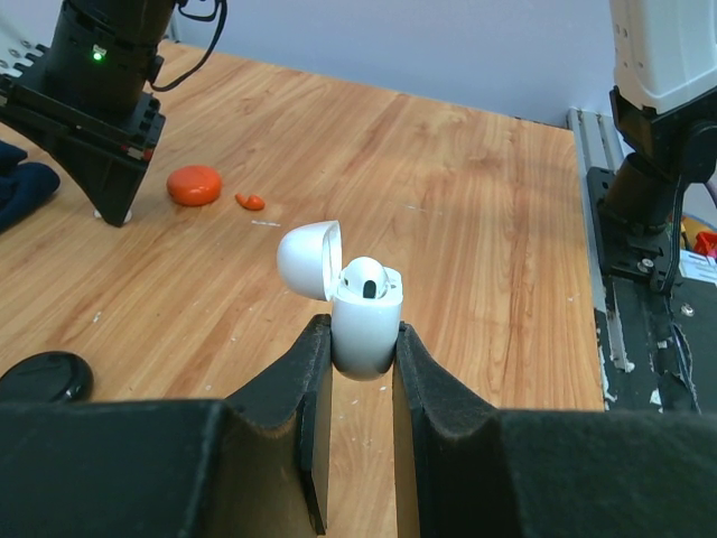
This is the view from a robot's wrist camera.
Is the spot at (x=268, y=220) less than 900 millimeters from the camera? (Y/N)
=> Y
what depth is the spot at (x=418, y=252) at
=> 393 millimeters
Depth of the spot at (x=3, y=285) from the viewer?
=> 316 millimeters
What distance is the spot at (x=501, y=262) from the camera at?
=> 394 millimeters
